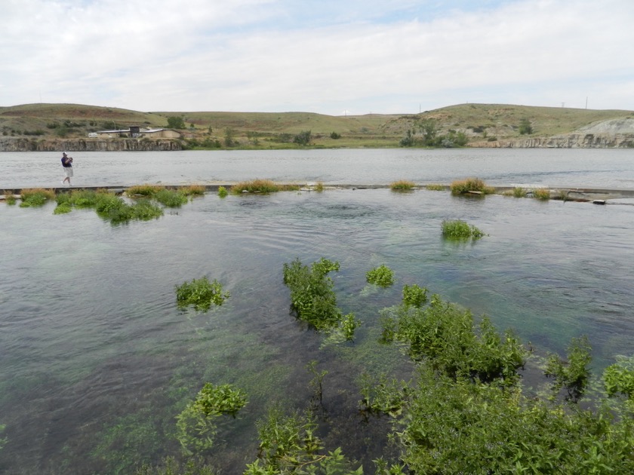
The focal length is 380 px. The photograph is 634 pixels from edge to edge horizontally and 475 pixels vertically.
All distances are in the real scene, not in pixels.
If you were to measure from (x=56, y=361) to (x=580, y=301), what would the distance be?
1564cm

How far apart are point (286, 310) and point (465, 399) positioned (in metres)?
6.52

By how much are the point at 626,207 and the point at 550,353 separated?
26.1 metres

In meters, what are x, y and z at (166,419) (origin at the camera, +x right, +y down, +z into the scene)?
(-3.05, 3.69, 7.75)

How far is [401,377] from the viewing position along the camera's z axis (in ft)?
29.2

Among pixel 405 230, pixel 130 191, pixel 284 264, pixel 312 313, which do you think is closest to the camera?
pixel 312 313

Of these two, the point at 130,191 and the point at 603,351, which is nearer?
the point at 603,351

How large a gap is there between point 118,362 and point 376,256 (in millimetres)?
11475

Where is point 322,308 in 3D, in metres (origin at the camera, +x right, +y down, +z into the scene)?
(0.17, 2.20, 11.80)

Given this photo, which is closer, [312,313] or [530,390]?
[530,390]

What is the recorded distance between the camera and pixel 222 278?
49.8 ft

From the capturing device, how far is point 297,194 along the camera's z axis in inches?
1457

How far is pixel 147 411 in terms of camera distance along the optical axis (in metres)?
7.99

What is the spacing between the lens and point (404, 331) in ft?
34.9

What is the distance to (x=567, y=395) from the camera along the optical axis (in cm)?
809

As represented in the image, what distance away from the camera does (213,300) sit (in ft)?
42.7

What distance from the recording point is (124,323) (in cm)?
1154

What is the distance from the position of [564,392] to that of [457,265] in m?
8.49

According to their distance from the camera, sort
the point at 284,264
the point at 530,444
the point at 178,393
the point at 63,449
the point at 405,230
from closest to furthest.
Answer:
the point at 530,444 → the point at 63,449 → the point at 178,393 → the point at 284,264 → the point at 405,230

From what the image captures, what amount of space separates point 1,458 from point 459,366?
9.22 metres

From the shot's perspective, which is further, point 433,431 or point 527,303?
point 527,303

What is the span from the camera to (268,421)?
24.7ft

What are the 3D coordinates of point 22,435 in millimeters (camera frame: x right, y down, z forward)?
(-5699, 3831, 7398)
